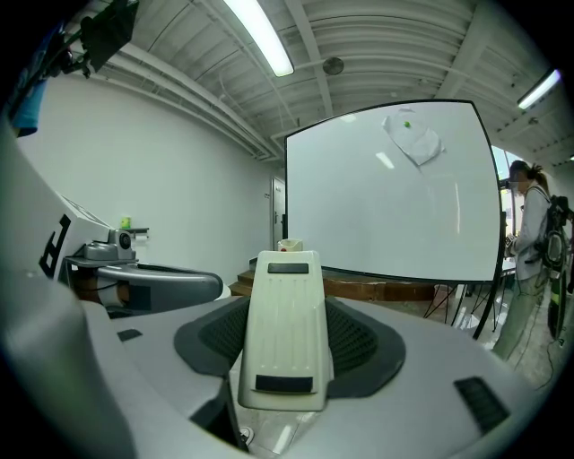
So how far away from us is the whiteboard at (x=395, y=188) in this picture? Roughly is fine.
approximately 0.5 m
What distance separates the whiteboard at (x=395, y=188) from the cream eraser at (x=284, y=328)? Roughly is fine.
approximately 0.7 m
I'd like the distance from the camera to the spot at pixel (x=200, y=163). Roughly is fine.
approximately 1.6 m
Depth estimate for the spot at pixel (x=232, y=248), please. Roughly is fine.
approximately 2.2 m
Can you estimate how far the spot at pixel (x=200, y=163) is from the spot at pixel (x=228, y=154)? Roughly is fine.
approximately 0.6 m
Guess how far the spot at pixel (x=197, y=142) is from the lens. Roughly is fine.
approximately 1.5 m
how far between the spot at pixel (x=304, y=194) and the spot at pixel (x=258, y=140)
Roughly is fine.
approximately 2.0 m
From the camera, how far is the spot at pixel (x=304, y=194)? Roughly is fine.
approximately 0.8 m
